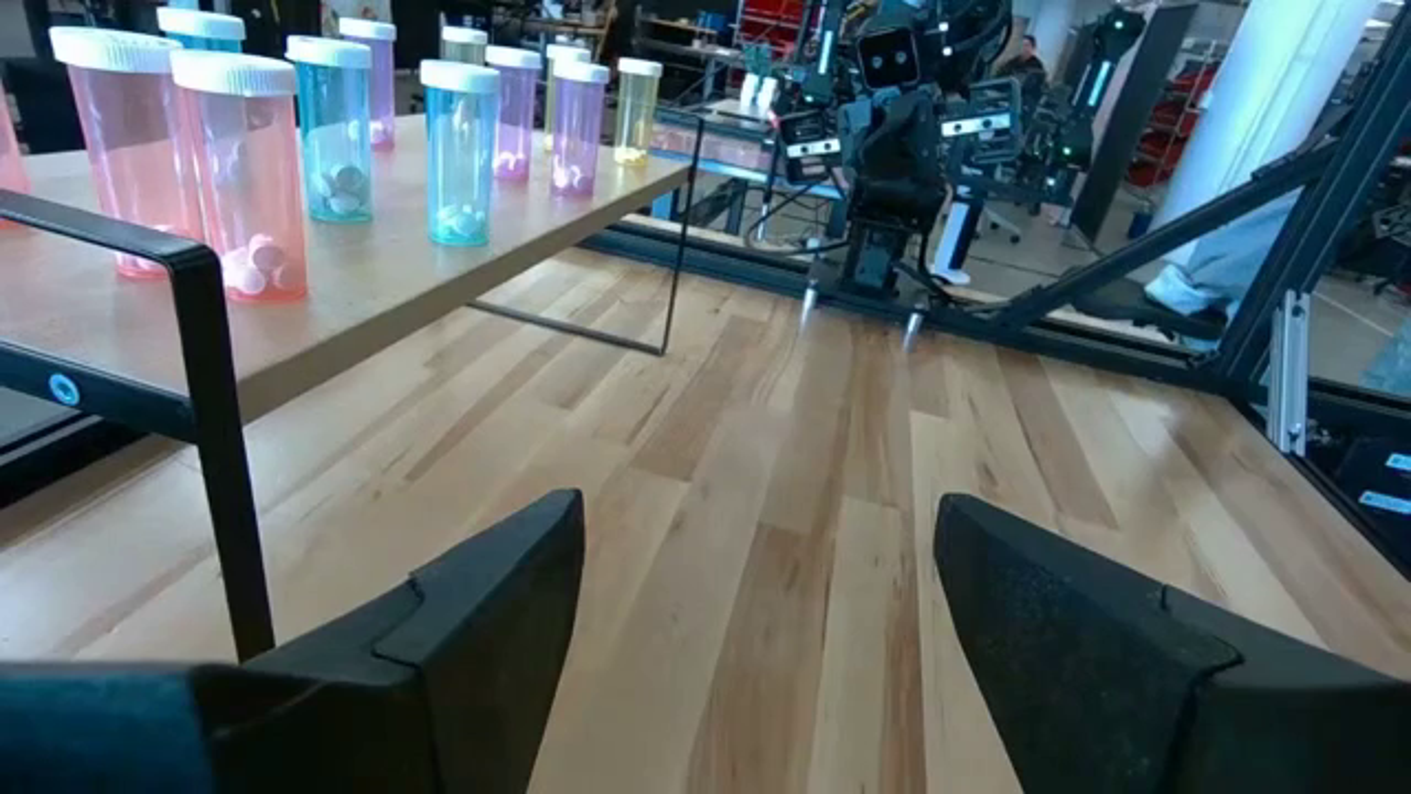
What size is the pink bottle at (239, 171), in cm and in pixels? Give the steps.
Actual size ≈ 6.1 cm
Edge pixels: (232, 55), (248, 301)
Size in the image = √((248 − 232)² + (301 − 55)²) = 247 px
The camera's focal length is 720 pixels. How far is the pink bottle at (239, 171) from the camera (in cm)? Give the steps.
Depth = focal length × actual size ÷ size in the image = 720 × 6.1 ÷ 247 = 17.8 cm
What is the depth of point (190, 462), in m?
0.36
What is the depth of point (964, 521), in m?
0.10
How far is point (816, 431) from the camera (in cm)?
49.3
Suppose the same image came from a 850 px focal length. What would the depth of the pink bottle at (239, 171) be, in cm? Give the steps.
Depth = focal length × actual size ÷ size in the image = 850 × 6.1 ÷ 247 = 21.0 cm
